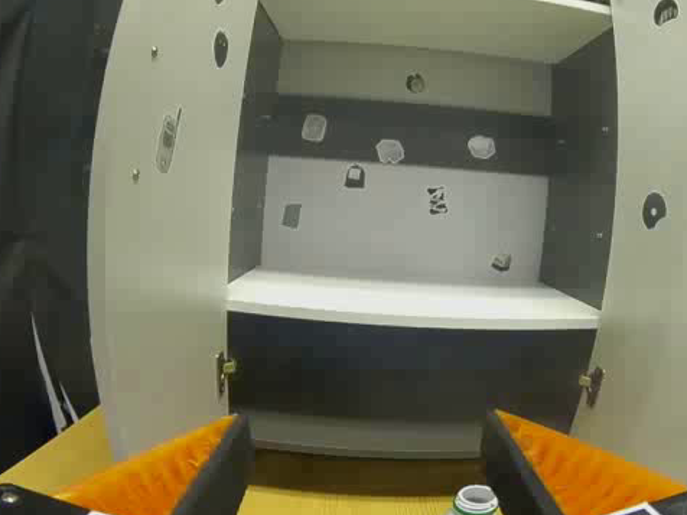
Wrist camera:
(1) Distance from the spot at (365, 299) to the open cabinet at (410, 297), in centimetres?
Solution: 6.6
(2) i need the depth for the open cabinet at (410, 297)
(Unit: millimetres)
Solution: 618
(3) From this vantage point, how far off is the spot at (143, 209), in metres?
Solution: 0.309
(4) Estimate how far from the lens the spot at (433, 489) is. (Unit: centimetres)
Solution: 60.7
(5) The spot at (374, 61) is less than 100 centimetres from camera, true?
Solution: Yes.
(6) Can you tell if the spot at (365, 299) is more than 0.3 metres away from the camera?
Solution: Yes.
